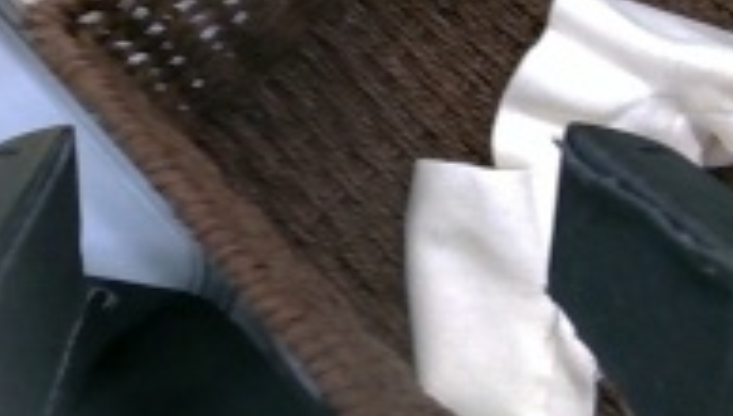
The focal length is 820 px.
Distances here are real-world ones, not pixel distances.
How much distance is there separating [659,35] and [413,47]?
0.286ft

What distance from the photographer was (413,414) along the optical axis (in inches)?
8.01

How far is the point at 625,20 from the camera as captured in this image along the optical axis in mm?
267

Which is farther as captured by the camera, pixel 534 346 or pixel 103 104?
pixel 534 346

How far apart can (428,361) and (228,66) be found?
11.9 cm

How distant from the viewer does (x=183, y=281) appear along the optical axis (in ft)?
0.985

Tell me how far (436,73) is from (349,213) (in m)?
0.062

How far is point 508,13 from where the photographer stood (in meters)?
0.315

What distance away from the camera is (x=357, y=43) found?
315mm

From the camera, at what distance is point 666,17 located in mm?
275

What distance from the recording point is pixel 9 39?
331mm

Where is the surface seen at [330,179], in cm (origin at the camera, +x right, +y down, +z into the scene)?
(-1.4, -1.1, 30.2)

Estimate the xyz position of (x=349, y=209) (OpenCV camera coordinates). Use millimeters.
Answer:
(-7, 0, 299)

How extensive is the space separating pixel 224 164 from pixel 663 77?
151mm

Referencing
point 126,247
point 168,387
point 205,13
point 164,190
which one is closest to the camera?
point 164,190

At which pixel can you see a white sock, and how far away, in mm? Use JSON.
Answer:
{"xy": [496, 300], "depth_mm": 267}

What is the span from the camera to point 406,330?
0.940ft

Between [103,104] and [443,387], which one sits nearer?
[103,104]
